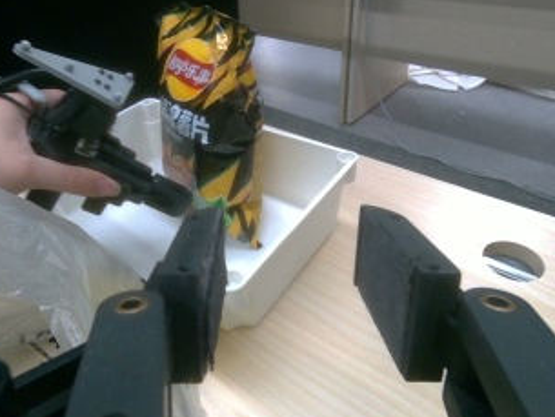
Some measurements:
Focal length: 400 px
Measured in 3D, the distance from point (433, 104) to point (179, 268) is 210.5 centimetres.
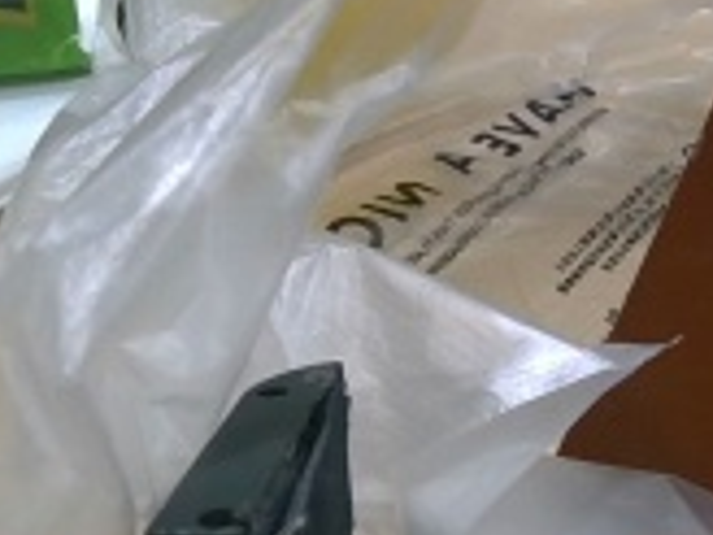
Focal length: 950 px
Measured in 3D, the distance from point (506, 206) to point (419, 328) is 7.9 centimetres.
